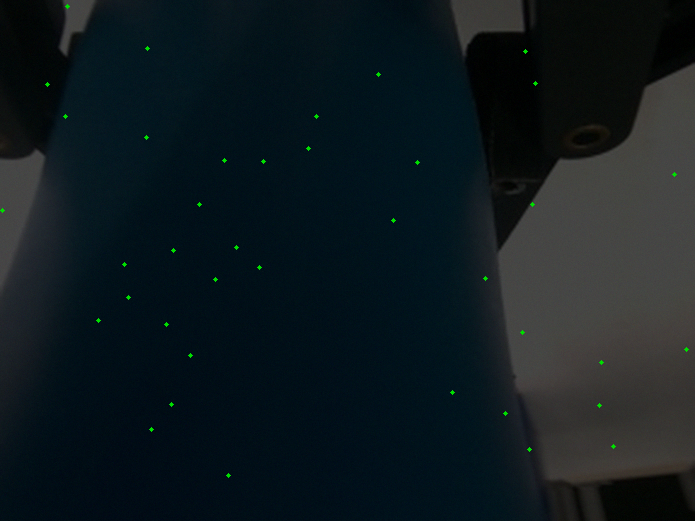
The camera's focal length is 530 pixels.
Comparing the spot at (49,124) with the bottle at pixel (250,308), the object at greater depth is the spot at (49,124).
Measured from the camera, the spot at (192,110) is 2.3 inches away.
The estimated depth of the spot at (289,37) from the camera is 2.5 inches.
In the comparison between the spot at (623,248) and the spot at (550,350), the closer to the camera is the spot at (623,248).
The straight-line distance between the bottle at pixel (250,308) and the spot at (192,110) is 1.0 inches.
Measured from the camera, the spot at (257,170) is 2.1 inches away.
